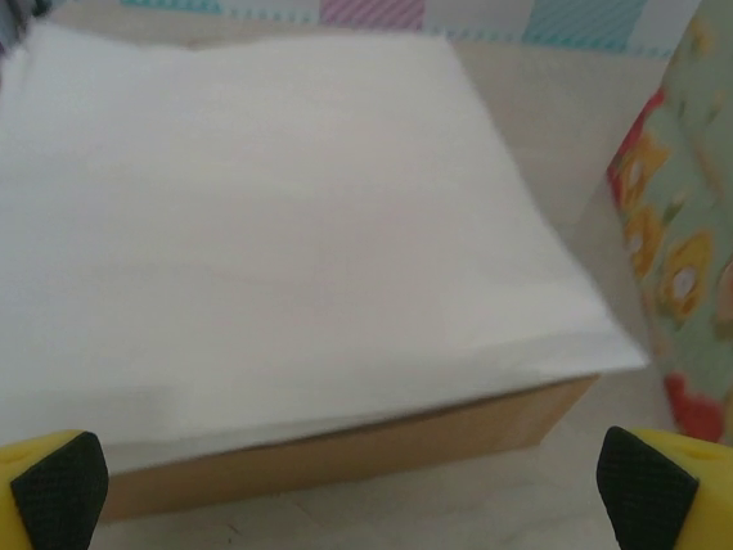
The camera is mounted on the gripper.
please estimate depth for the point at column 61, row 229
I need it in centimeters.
Somewhere near 16.0cm.

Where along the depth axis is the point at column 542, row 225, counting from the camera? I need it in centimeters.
18.3cm, roughly.

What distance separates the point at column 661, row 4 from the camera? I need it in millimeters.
It's roughly 406mm from the lens.

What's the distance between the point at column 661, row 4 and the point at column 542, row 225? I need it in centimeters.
Roughly 34.6cm.

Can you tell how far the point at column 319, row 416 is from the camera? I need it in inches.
Roughly 5.1in from the viewpoint.

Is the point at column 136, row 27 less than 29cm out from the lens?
no

